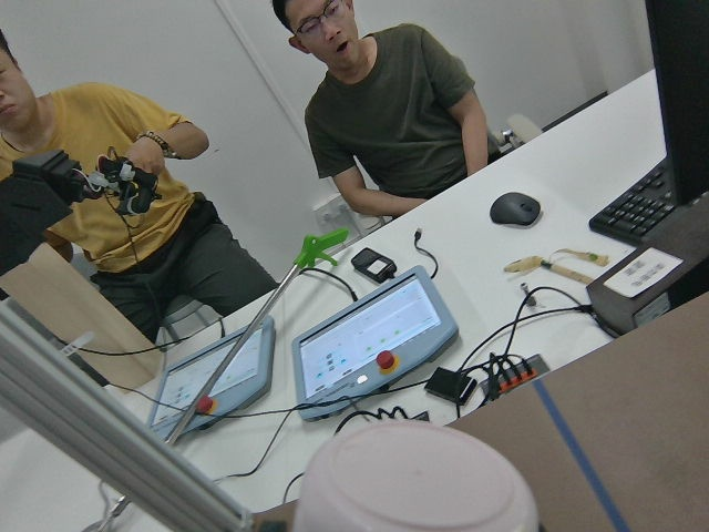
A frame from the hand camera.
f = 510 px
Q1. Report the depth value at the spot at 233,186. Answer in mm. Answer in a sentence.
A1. The spot at 233,186 lies at roughly 2372 mm from the camera.

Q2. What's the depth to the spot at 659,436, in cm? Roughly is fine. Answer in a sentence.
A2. The distance from the camera to the spot at 659,436 is 46 cm.

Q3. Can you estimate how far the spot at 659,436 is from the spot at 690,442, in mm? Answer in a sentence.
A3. Measured point to point, the spot at 690,442 and the spot at 659,436 are 24 mm apart.

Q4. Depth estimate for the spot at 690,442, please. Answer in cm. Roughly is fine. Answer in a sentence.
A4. The estimated depth of the spot at 690,442 from the camera is 44 cm.

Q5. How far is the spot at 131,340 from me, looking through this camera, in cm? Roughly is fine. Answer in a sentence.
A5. Looking through the camera, the spot at 131,340 is about 123 cm away.

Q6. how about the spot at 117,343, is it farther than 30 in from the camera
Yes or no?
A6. Yes

